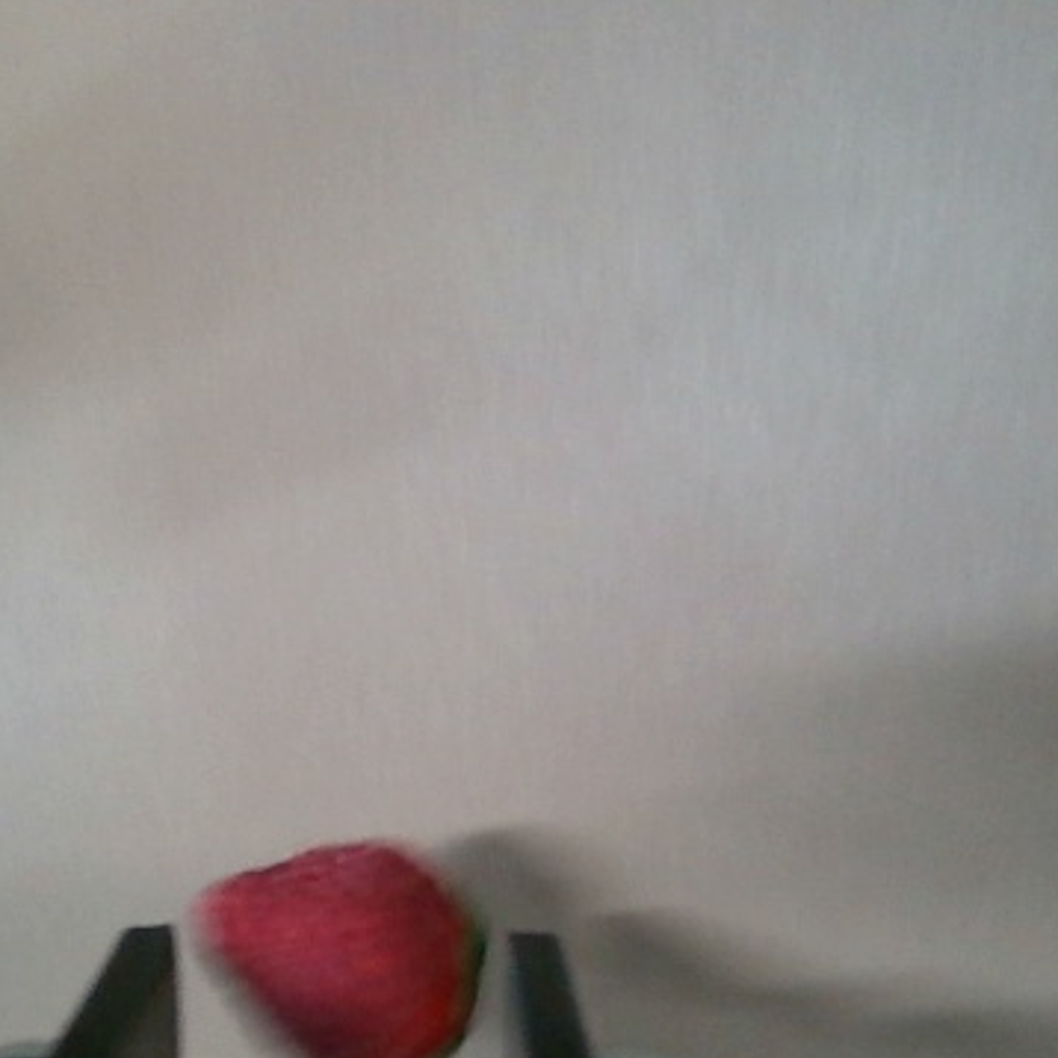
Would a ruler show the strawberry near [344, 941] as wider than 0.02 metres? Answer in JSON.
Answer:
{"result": true}
